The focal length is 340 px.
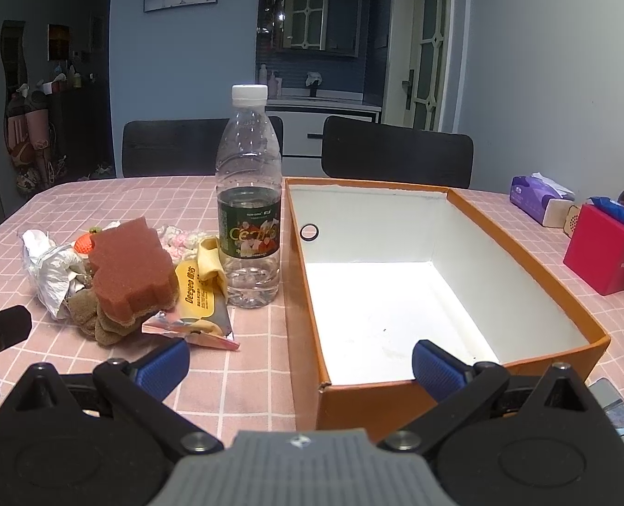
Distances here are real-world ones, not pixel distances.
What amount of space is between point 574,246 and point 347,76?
2.343 m

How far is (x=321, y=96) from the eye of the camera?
2.454 metres

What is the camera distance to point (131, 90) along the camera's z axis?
174.8 centimetres

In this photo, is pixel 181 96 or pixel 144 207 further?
pixel 181 96

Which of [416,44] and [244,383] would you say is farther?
[416,44]

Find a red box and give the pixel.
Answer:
[603,248]

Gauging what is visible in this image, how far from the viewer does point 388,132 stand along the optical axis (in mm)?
852

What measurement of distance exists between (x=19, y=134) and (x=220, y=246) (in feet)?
9.974

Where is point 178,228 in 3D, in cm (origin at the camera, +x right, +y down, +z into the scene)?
(-21.0, -3.9, 51.7)

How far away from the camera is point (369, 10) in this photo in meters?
2.099

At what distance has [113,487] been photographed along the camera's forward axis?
3.7 centimetres

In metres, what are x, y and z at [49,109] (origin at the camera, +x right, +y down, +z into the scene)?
(-2.301, -1.291, 2.202)

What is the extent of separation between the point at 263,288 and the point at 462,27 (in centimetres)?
129.0

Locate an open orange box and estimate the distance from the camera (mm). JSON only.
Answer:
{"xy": [392, 310], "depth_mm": 379}

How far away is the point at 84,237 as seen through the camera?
0.368 m

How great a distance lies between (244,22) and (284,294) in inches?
75.14

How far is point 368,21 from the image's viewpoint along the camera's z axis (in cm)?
215.4

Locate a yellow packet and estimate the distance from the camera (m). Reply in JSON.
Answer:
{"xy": [201, 294], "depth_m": 0.327}

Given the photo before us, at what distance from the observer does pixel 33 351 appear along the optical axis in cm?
26.0

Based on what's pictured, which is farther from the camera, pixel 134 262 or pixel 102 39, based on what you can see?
pixel 102 39

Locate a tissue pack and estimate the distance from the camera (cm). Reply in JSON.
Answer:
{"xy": [539, 193], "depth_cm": 66.4}
